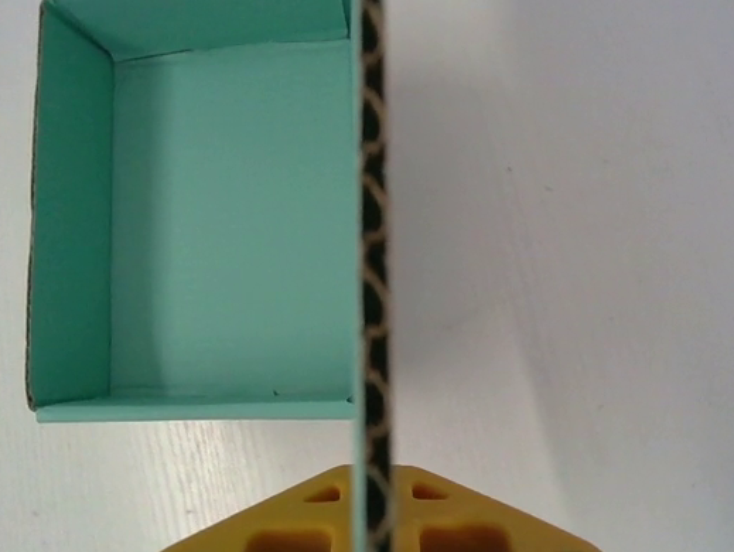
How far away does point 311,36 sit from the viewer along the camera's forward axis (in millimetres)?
187

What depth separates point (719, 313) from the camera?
20.9cm

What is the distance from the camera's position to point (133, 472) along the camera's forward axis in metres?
0.248

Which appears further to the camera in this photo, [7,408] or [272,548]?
[7,408]

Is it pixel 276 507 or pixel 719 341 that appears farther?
pixel 719 341

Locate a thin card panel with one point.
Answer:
(374, 164)

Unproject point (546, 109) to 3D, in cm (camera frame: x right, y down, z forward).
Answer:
(7.8, -7.2, 23.8)

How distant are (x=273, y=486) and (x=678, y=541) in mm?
160

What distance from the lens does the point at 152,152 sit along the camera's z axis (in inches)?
7.42

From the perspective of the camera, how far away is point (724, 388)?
204mm

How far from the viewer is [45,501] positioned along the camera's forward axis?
0.254 metres

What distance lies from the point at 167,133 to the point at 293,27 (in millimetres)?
55

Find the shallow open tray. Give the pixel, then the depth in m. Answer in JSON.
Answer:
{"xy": [210, 222], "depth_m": 0.185}

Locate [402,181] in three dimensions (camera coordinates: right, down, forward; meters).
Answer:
(0.016, -0.042, 0.246)

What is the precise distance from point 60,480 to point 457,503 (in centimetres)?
24.4

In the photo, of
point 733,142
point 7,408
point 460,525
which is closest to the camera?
point 460,525

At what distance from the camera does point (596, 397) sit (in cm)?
21.4

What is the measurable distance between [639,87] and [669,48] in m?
0.021

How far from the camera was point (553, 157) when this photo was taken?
0.234 m
